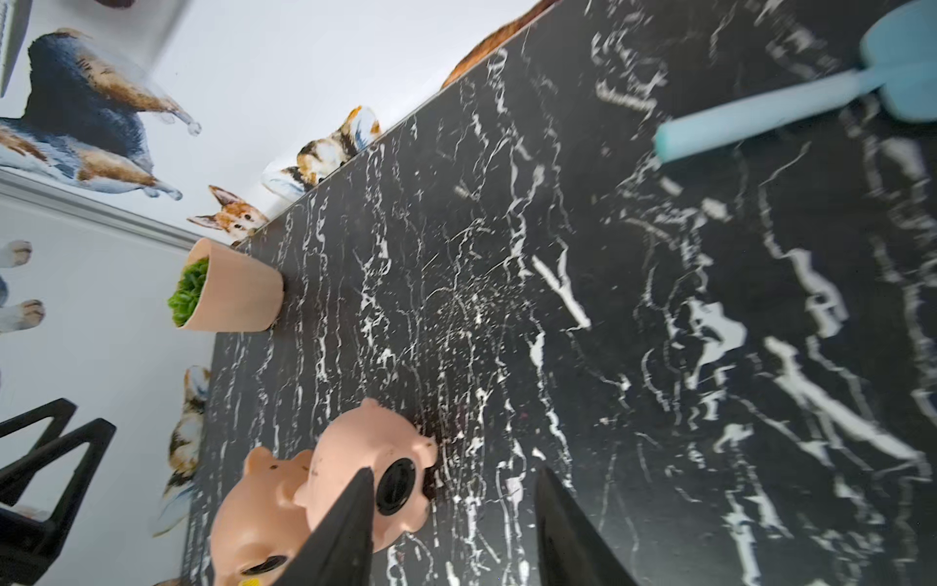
Q1. whats the distance to the pale pink piggy bank at (369, 436) from the gripper fingers
A: 43.5 centimetres
B: 20.4 centimetres
C: 9.6 centimetres
D: 92.7 centimetres
A1. B

